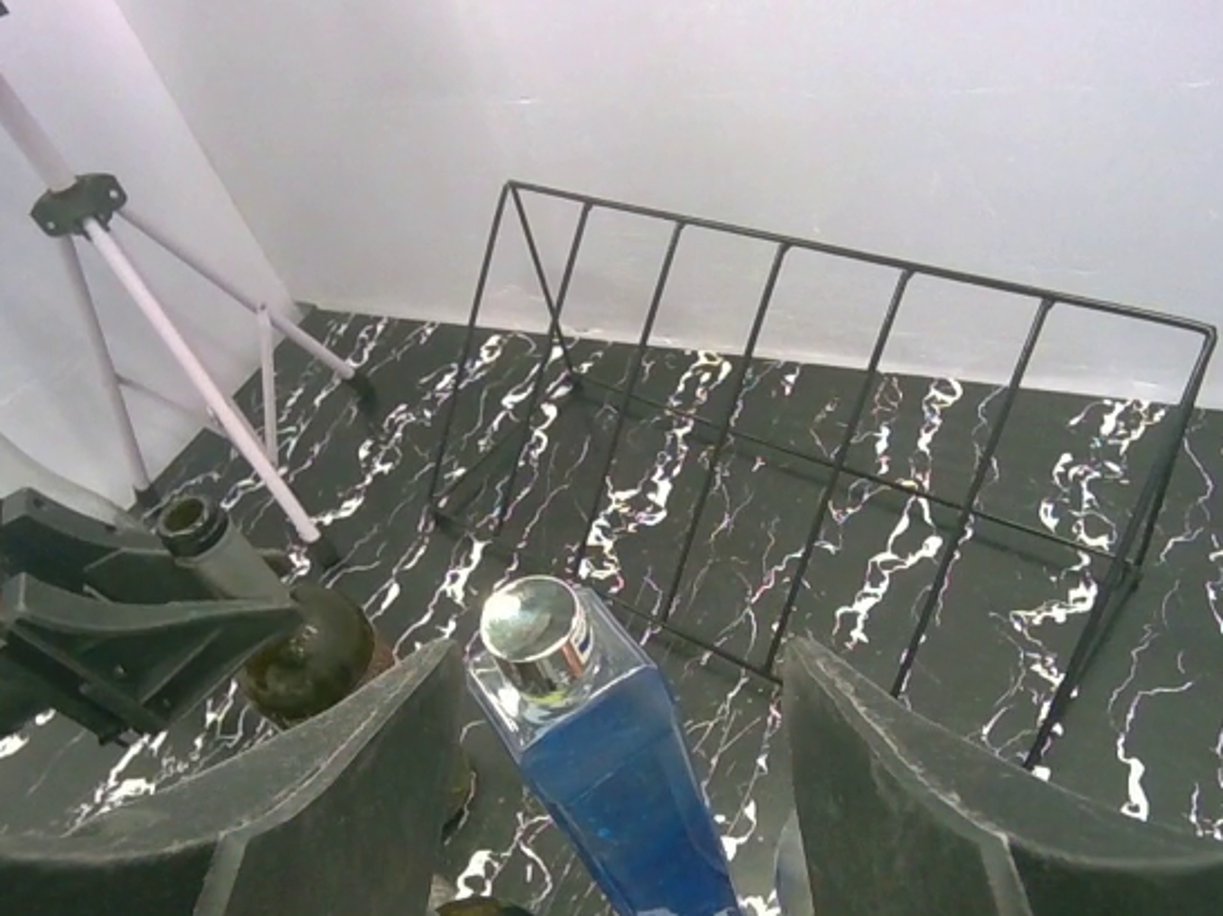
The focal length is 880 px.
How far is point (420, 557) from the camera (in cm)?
74.9
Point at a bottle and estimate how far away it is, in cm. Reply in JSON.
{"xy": [580, 703], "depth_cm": 29.8}
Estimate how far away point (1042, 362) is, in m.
0.721
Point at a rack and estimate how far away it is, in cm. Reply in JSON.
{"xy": [1125, 562], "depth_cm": 59.9}
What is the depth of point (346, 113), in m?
0.822
